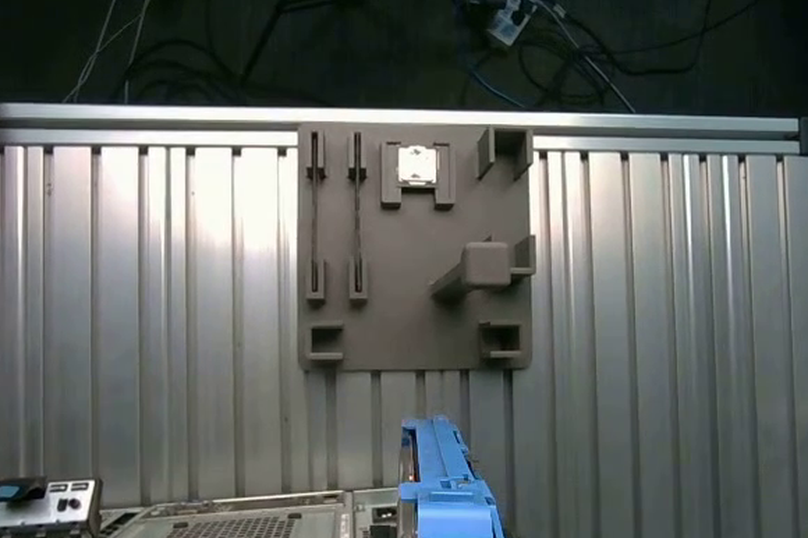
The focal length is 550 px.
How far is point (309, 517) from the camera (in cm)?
40.3
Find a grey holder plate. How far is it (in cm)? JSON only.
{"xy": [393, 322], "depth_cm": 48.3}
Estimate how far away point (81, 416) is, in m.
0.466
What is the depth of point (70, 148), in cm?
47.2
